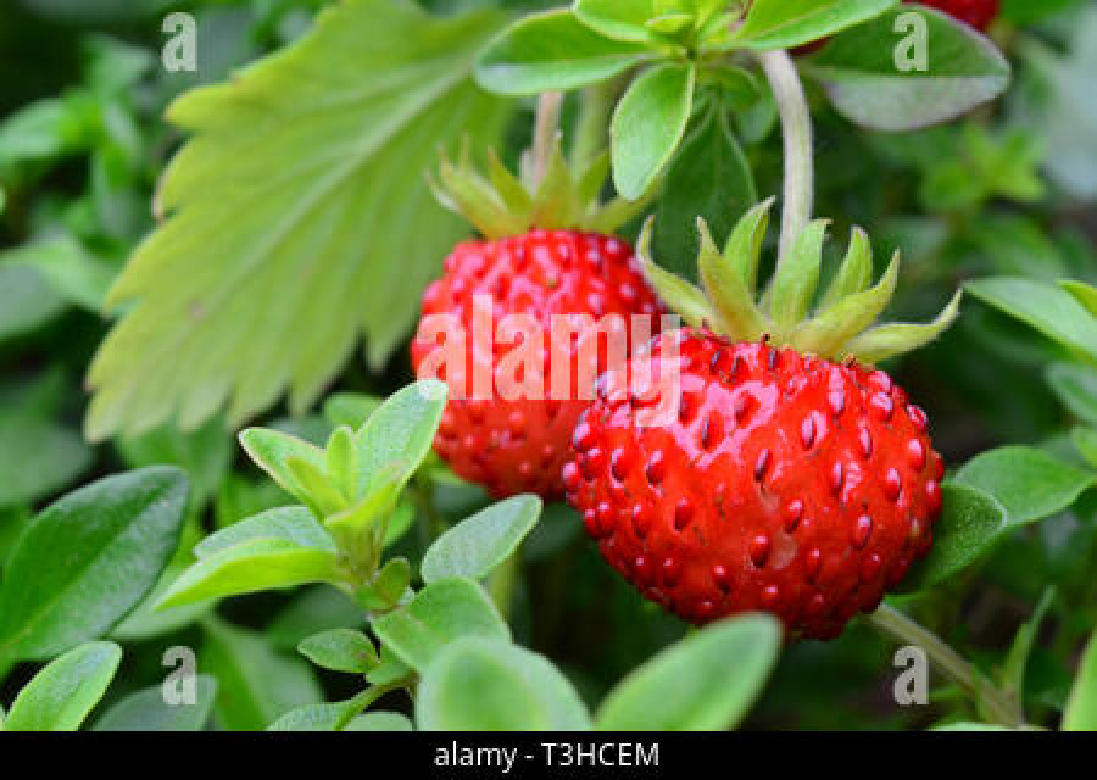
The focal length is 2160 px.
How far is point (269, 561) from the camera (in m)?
0.079
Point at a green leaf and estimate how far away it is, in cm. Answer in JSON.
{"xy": [698, 681], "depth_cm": 6.8}
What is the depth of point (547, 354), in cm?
9.8
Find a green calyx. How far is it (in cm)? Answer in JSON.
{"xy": [793, 296], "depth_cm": 9.0}
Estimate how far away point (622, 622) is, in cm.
12.4
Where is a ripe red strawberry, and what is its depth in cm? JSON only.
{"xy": [764, 444], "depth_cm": 8.7}
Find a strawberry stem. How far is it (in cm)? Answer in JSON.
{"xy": [793, 145], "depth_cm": 9.3}
